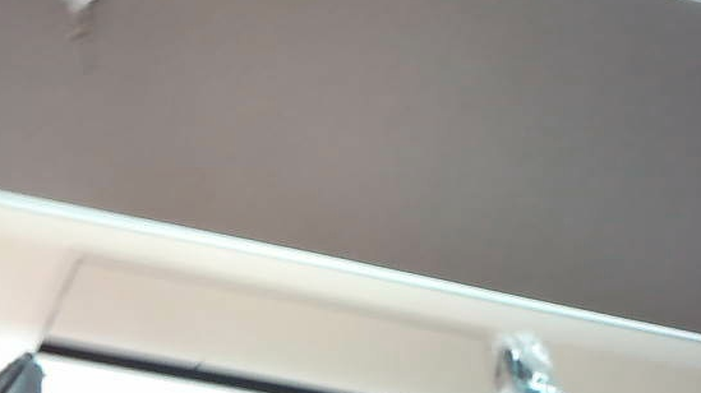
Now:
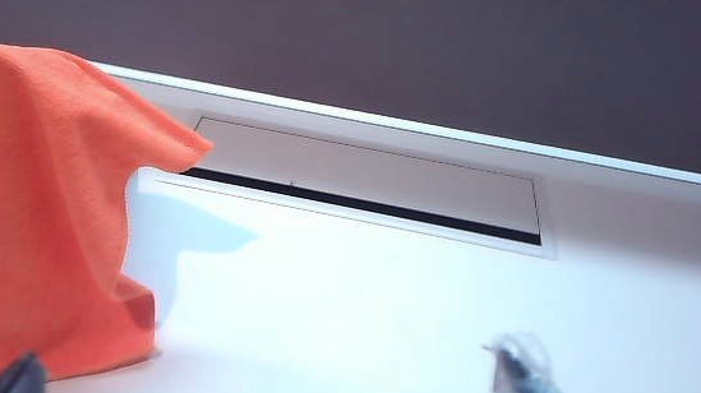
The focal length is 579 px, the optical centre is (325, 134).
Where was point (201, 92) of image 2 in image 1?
[83, 222]
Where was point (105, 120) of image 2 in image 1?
out of view
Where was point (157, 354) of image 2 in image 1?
out of view
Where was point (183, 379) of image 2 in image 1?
out of view
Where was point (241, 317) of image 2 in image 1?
out of view
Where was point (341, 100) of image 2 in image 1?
[263, 237]
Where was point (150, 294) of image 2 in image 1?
out of view
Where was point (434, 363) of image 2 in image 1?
out of view
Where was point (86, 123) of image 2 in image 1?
out of view
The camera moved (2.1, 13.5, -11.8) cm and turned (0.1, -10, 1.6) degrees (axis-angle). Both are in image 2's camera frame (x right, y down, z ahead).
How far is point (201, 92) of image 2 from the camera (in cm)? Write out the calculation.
Same point in image 1: (83, 222)
Lens distortion: small
Corrected for the turn = (83, 222) rotated by (-0.1, 10, -1.6) degrees = (197, 223)
Parallax in y = 223 - 92 = 131 px
Pixels from centre = 223 - 134 = 89 px
Depth = (focal length * move down - pixels from centre * move ahead) / parallax = (579 * 13.5 - 89 * (-11.8)) / 131 = (7816.5 - (-1050.2)) / 131 = 8866.7 / 131 = 67.7 cm
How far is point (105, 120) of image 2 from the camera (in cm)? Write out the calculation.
Same point in image 1: out of view, so can't triangulate
Depth ≈ 35.8 cm
